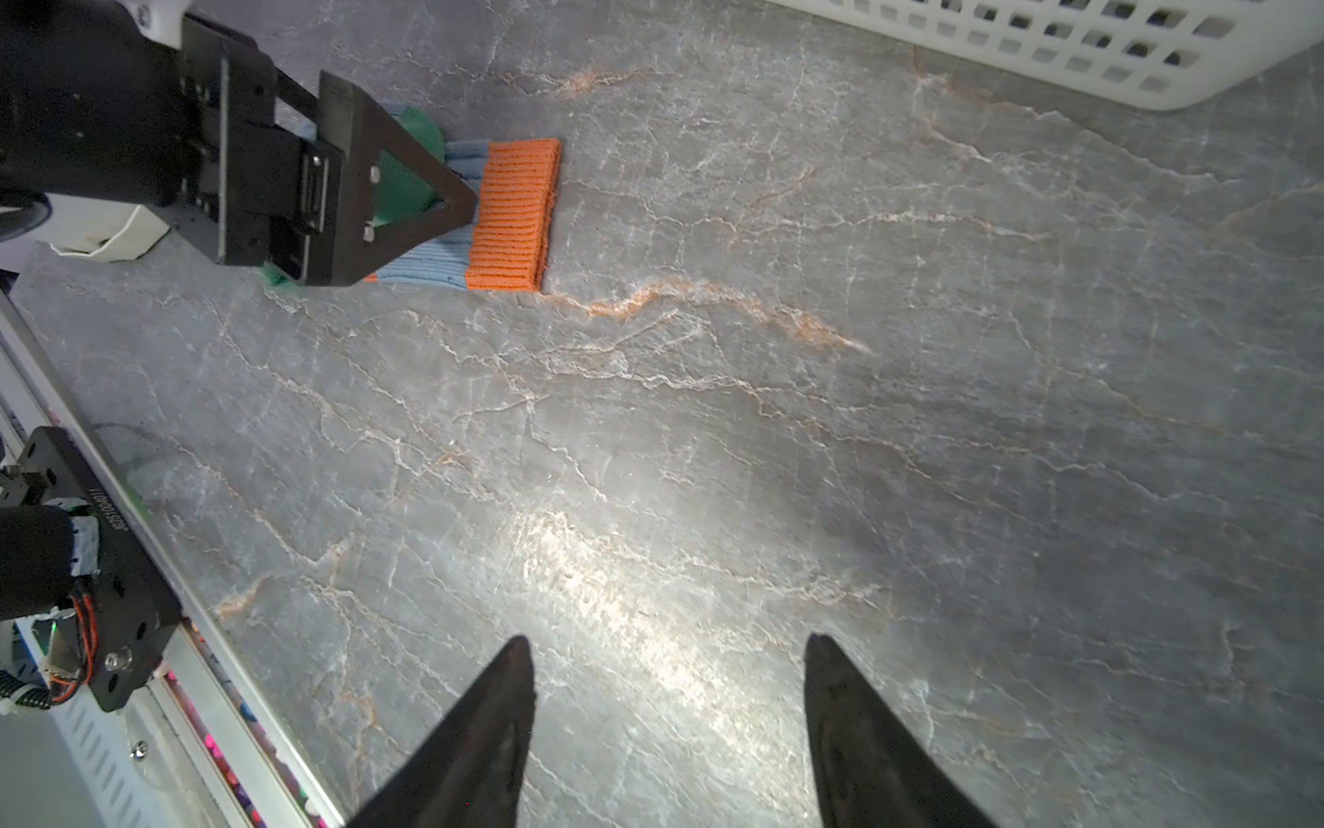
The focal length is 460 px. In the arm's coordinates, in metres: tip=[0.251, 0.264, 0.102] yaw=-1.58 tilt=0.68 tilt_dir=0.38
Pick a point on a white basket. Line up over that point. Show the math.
White basket: at (1142, 53)
Where the gripper would land: (736, 581)
Error right in the picture: about 0.128 m
Error up in the picture: about 0.151 m
Picture right, in the arm's axes = (cos(yaw), sin(yaw)) = (cos(-1.58), sin(-1.58)) = (-0.009, -1.000)
Picture up, in the arm's axes = (-sin(yaw), cos(yaw)) = (1.000, -0.009)
Move = error right * picture right + error up * picture up = 0.128 * (-0.009, -1.000) + 0.151 * (1.000, -0.009) = (0.150, -0.129) m
Goal = tip + move = (0.251, 0.264) + (0.150, -0.129) = (0.401, 0.135) m
Distance to move = sqrt(0.150^2 + (-0.129)^2) = 0.198 m
Lined up already (within 0.02 m)? 0.198 >= 0.02, so no
